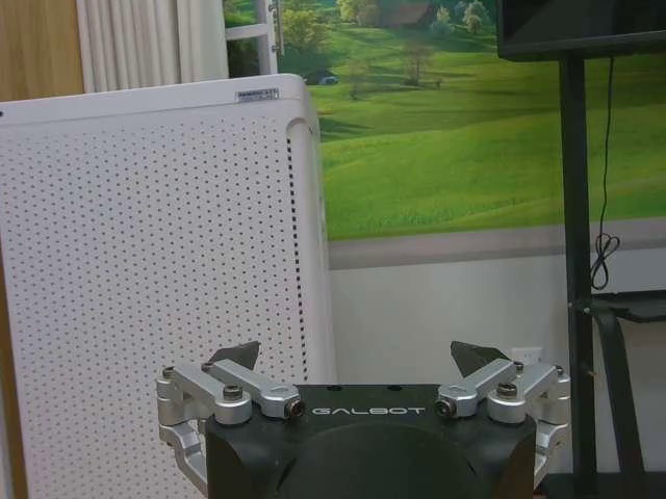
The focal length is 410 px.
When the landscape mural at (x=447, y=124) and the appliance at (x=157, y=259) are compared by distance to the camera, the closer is the appliance.
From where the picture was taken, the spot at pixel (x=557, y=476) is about 44 in away.
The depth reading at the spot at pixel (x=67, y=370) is 27 in.
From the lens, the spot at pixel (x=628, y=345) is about 45 in away.
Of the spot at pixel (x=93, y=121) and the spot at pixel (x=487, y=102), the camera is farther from the spot at pixel (x=487, y=102).
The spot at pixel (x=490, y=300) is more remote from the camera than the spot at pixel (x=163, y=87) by 21 in.
